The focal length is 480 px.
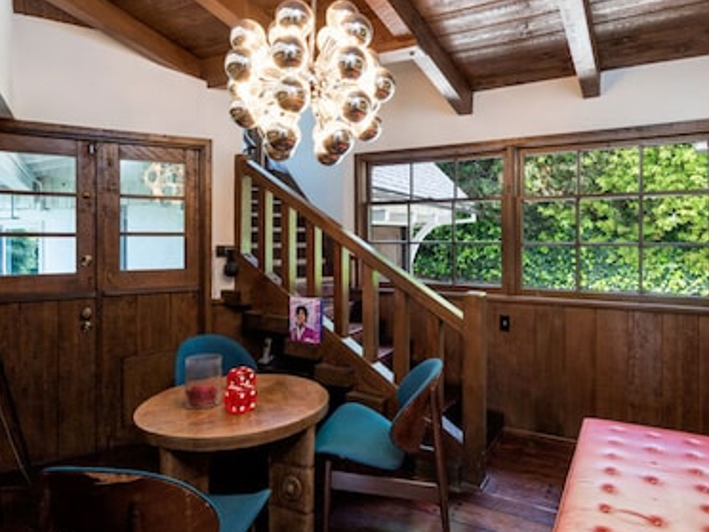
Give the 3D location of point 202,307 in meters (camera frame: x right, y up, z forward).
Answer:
(-1.12, -0.31, 3.68)

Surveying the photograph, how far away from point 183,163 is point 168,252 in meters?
0.67

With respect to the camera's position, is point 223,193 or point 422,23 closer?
point 422,23

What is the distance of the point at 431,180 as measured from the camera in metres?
4.08

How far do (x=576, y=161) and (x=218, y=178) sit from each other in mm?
2687

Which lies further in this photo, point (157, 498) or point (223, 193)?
point (223, 193)

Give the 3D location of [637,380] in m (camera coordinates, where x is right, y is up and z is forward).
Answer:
(1.94, -0.78, 3.22)

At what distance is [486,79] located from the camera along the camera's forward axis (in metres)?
3.66

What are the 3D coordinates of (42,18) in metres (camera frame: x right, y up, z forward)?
(-2.00, 1.61, 3.17)

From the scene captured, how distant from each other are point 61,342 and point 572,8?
371 cm

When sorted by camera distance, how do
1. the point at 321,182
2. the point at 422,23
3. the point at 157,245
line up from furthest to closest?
the point at 321,182 → the point at 157,245 → the point at 422,23

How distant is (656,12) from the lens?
2.73m

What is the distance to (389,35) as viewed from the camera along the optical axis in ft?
10.1

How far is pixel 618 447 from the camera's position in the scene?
81.6 inches

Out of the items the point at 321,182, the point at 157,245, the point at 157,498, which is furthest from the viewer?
the point at 321,182

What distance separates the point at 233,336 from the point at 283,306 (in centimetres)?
52

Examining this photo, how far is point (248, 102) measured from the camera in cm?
210

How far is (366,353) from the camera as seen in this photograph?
298 centimetres

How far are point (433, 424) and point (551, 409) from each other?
1.75 metres

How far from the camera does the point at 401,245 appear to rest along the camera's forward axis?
4299 mm

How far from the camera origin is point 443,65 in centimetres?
330

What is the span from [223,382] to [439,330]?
3.98 feet
